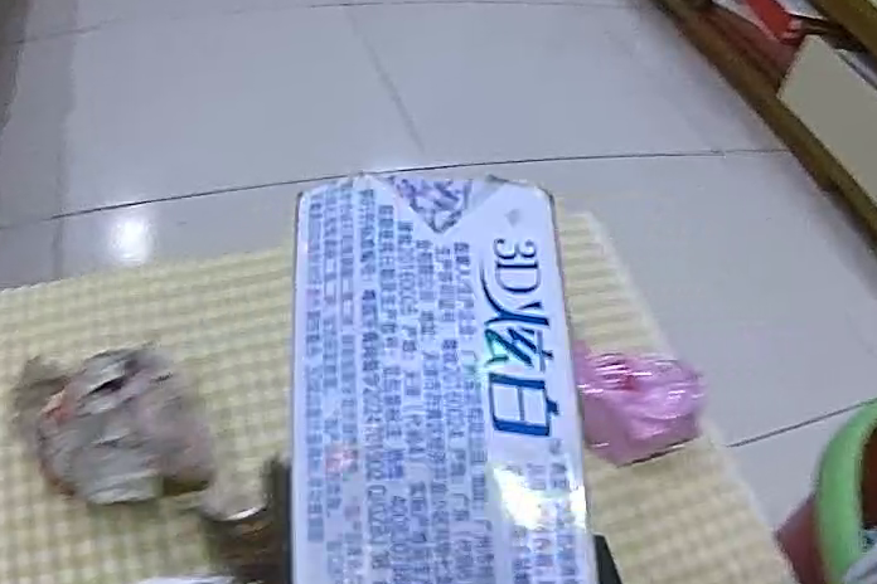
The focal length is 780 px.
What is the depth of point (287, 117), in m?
1.265
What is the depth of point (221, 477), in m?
0.347
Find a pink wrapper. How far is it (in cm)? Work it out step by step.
Position in the image: (641, 407)
Edges: (624, 464), (642, 356)
Size in pixels = √((642 - 624)² + (464 - 356)²) = 109 px
Actual size ≈ 5.8 cm
Distance = focal length · actual size / size in pixels = 780 · 5.8 / 109 = 41.5 cm
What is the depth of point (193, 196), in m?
1.109
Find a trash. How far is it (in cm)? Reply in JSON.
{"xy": [117, 429], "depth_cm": 29.1}
